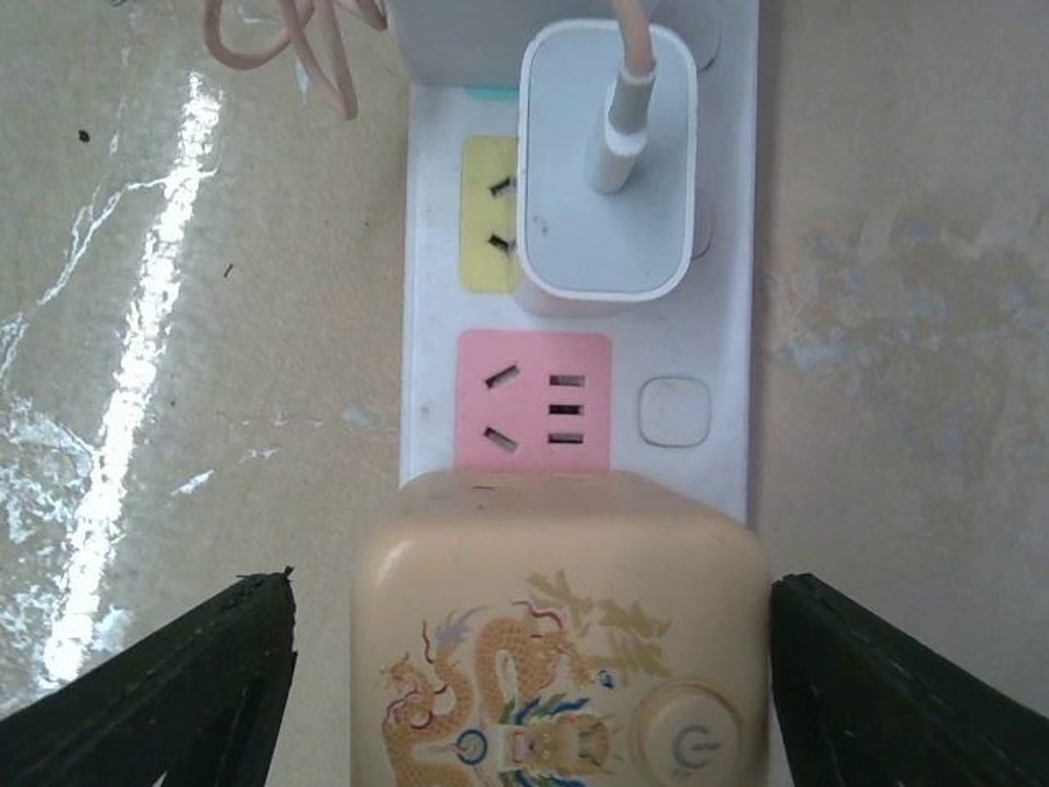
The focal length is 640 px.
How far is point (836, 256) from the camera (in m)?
0.194
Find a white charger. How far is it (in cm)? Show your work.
Location: (587, 195)
Edge pixels: (519, 166), (696, 170)
Span in pixels = sqrt((696 - 519)^2 + (170 - 166)^2) = 177 px
Real span: about 3.2 cm
Depth = focal length * real span / span in pixels = 640 * 3.2 / 177 = 11.6 cm
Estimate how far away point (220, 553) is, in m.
0.166
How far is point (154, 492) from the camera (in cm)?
16.5
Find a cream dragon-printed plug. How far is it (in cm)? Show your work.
Location: (559, 630)
Edge pixels: (351, 629), (766, 629)
Span in pixels = 766 - 351 = 415 px
Real span: about 5.6 cm
Depth = focal length * real span / span in pixels = 640 * 5.6 / 415 = 8.6 cm
